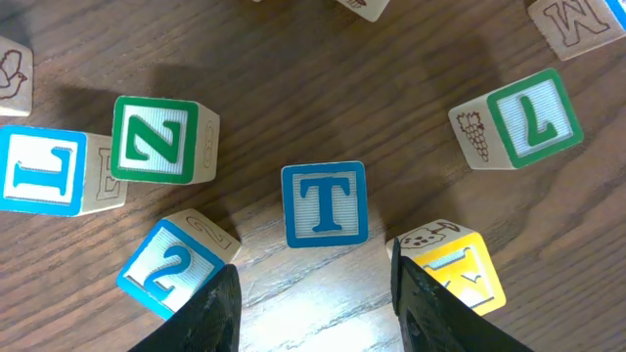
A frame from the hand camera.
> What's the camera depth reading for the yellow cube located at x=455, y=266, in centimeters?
11.5
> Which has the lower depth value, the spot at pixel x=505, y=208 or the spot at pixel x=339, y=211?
spot at pixel x=339, y=211
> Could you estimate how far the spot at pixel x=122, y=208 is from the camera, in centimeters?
14.1
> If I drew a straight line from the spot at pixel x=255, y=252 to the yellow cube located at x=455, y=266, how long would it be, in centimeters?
8.2
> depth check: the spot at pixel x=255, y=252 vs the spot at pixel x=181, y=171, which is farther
spot at pixel x=255, y=252
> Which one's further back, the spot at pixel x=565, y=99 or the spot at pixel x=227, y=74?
spot at pixel x=227, y=74
